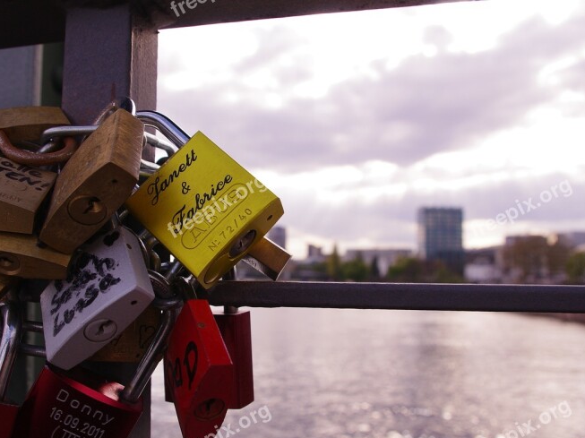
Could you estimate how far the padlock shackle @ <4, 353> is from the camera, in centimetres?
26.4 cm
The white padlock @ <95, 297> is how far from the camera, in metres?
0.237 m
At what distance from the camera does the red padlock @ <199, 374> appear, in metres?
0.226 m
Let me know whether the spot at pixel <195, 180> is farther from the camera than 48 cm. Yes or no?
no
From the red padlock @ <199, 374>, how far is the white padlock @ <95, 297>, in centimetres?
3.7 cm
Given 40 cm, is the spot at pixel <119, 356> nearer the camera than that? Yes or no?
yes
